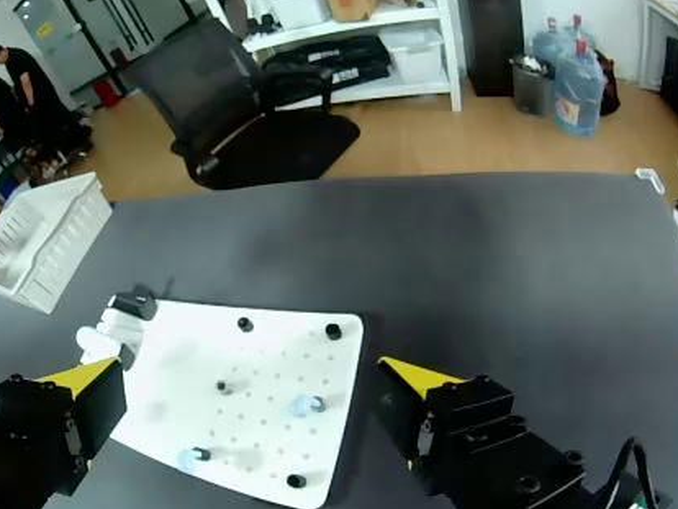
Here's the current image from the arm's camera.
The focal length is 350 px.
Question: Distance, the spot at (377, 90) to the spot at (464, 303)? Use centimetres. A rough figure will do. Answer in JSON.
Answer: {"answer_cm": 177}

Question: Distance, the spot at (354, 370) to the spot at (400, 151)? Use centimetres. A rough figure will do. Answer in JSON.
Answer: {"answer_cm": 149}

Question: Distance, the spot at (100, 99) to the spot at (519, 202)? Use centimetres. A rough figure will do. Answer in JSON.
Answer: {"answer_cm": 515}

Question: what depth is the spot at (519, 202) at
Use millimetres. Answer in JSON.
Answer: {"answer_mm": 330}

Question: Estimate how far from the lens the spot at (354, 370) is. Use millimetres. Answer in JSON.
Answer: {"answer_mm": 257}

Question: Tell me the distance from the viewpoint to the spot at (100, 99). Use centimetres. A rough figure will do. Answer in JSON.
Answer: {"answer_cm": 359}

